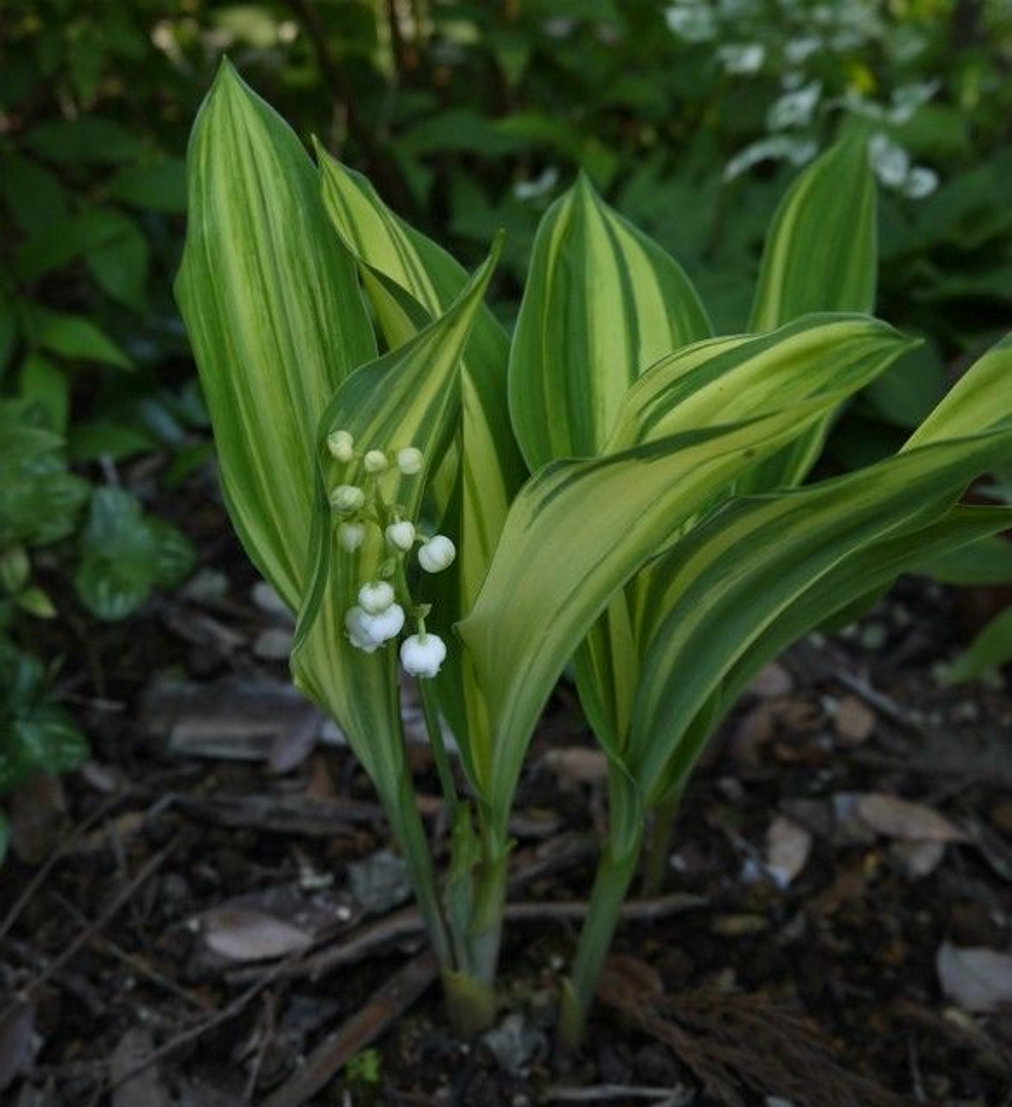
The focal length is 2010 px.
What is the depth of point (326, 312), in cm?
57.1
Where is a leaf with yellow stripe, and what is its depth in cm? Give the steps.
Pixel: (265, 317)
Edges: (224, 63), (296, 607)
Size in the image = sqrt((296 - 224)^2 + (607 - 63)^2) = 549 px
Actual size: about 15.5 cm
Distance = focal length * actual size / size in the image = 2010 * 15.5 / 549 = 56.7 cm
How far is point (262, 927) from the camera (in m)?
0.73
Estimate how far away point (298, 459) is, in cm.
57.5
